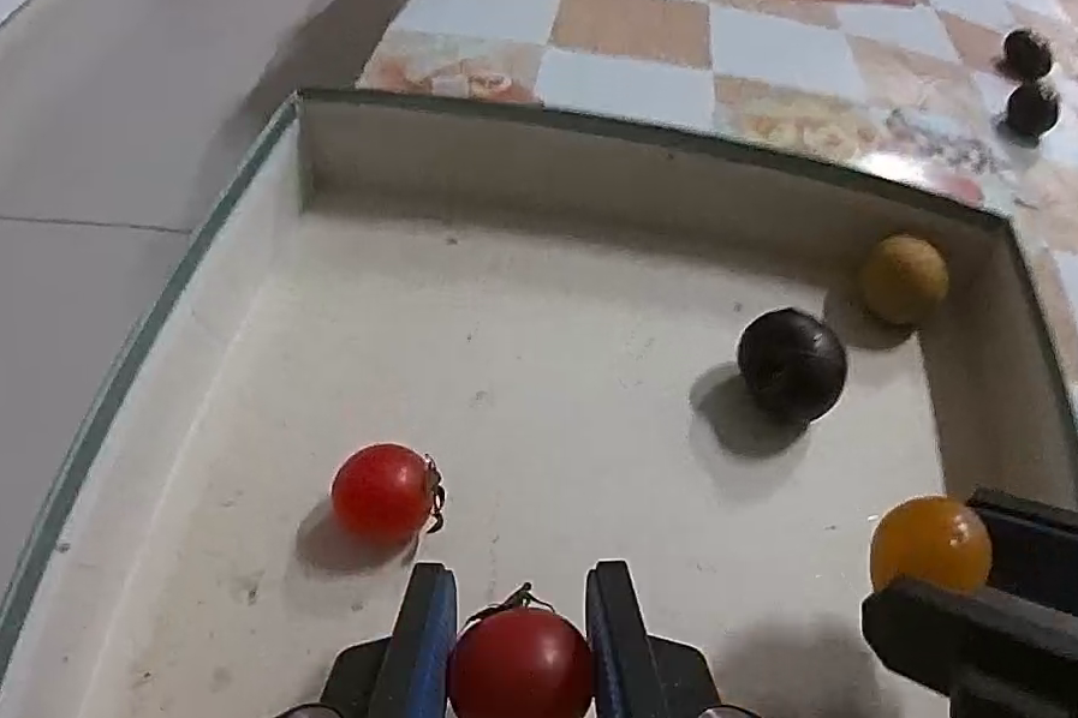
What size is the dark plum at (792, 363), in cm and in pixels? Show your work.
True size ≈ 2.7 cm
Edges: (767, 312), (820, 418)
Apparent size = √((820 − 767)² + (418 − 312)²) = 119 px
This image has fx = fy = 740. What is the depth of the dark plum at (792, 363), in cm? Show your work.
Distance = focal length × true size / apparent size = 740 × 2.7 / 119 = 16.8 cm
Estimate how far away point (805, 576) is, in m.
0.150
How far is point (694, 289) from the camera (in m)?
0.196
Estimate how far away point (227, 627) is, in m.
0.141
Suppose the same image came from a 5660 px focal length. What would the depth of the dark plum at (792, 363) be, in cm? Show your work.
Distance = focal length × true size / apparent size = 5660 × 2.7 / 119 = 128.4 cm
